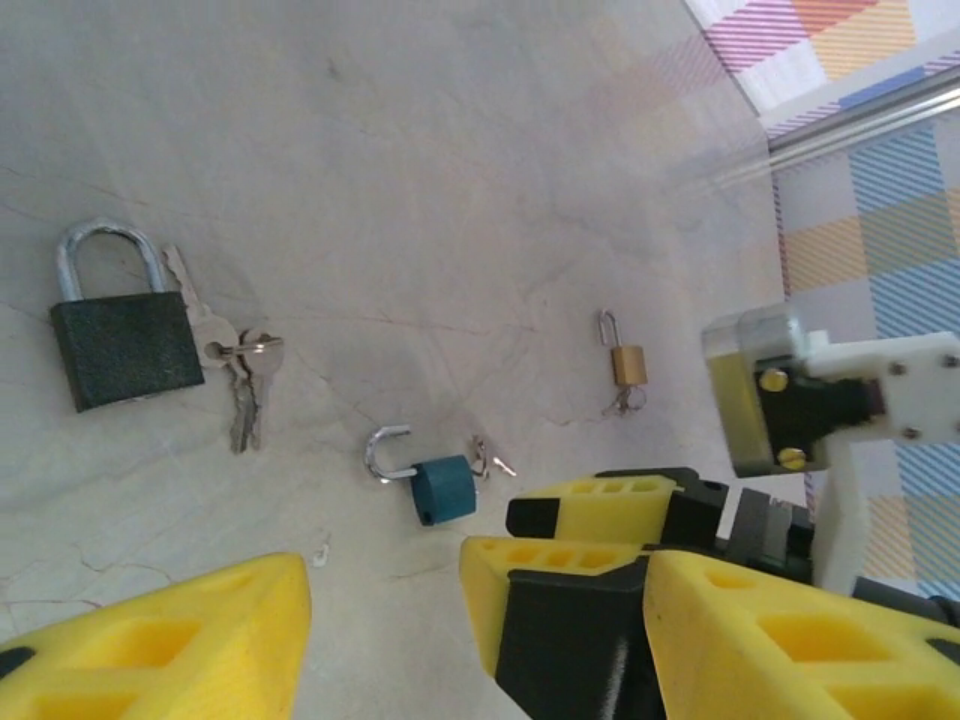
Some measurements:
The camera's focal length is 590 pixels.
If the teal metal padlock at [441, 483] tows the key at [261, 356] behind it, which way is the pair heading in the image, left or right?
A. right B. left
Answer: A. right
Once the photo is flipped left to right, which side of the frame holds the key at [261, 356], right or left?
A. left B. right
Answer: B. right
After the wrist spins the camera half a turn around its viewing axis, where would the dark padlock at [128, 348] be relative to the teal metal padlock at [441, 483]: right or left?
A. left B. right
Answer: B. right
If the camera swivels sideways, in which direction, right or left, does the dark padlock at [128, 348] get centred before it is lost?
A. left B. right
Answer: A. left
